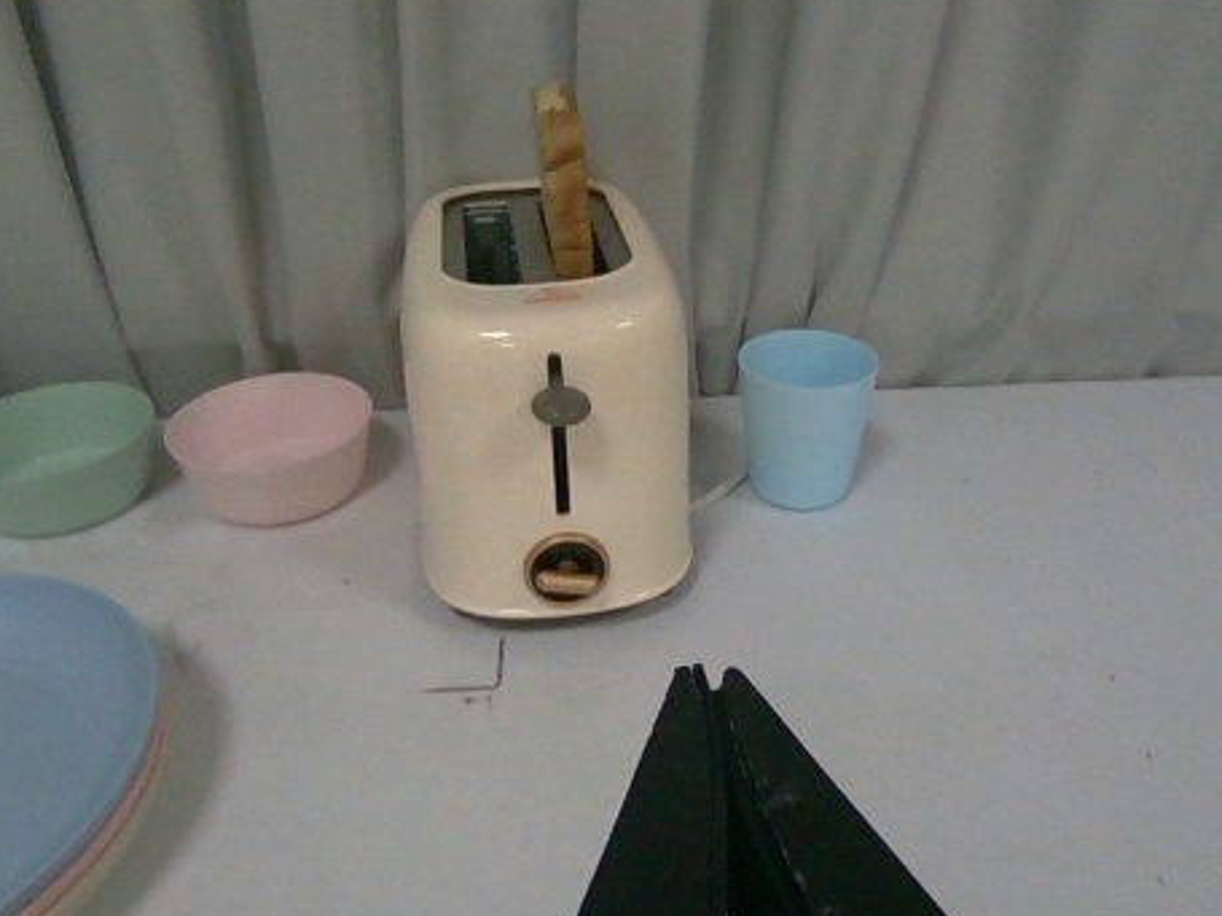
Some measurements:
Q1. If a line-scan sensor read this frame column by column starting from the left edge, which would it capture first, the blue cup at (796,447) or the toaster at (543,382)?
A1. The toaster

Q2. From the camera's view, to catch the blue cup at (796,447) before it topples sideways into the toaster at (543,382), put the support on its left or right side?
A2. Left

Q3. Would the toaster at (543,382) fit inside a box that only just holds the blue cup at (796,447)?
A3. No

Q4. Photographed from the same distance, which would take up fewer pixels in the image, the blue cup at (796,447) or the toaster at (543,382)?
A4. The blue cup

